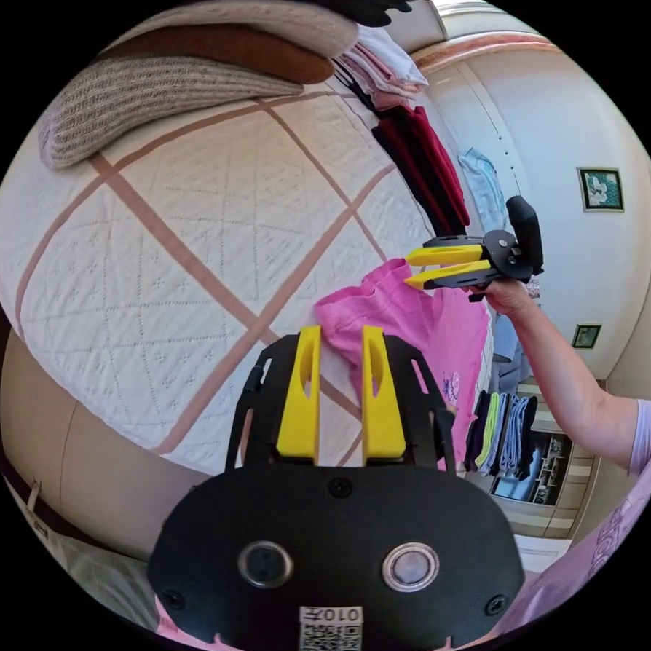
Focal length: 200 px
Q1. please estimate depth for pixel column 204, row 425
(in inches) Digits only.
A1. 5.7

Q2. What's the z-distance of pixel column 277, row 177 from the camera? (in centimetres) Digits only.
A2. 19.1

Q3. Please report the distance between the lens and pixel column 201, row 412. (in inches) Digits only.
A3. 5.7

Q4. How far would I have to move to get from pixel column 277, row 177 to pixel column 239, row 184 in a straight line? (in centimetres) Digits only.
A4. 4.9

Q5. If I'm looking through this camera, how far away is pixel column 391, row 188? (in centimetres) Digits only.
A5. 33.2

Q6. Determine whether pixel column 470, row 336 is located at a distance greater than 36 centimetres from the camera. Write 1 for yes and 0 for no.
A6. 1

